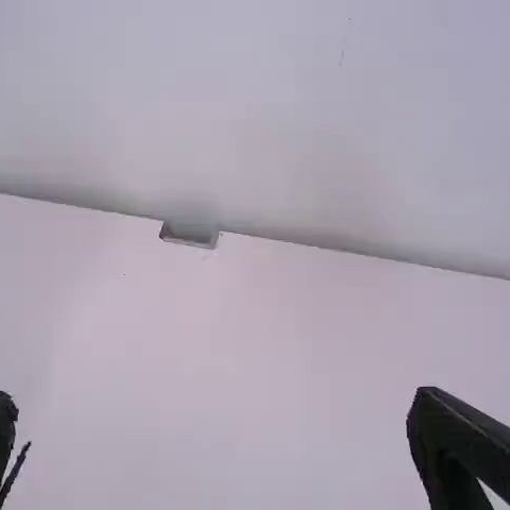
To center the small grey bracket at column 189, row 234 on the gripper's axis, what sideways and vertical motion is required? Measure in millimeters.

left: 29 and down: 116

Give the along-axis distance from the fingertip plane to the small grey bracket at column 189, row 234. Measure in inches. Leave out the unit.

15.3

